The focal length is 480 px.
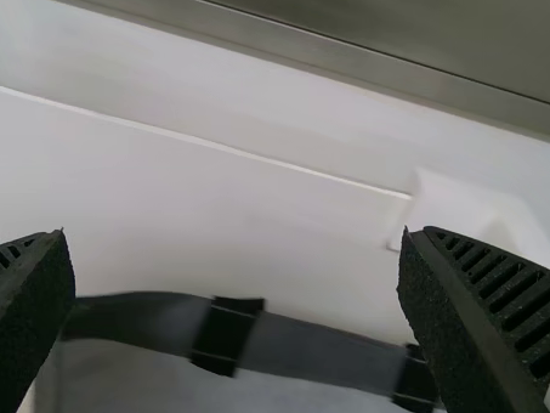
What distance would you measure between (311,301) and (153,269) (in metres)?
0.152

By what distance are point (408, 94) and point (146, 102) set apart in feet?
0.914

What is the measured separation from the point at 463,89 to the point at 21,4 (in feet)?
1.455

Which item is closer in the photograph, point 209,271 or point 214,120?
point 209,271

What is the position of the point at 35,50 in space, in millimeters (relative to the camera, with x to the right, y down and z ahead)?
(-244, -159, 482)

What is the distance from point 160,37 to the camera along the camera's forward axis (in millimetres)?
473

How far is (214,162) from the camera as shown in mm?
369

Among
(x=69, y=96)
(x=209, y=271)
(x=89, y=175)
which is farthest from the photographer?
(x=69, y=96)

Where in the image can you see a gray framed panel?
(366,18)

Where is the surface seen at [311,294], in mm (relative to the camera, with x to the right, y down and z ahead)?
(34, 84, 453)

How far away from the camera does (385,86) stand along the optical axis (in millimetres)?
487

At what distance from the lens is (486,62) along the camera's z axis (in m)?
0.469

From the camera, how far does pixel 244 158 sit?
1.203 ft

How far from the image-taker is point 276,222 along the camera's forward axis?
403 mm

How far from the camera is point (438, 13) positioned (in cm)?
44.5

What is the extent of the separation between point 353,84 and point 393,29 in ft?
0.218

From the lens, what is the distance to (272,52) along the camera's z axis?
0.473m

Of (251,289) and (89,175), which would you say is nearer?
(89,175)
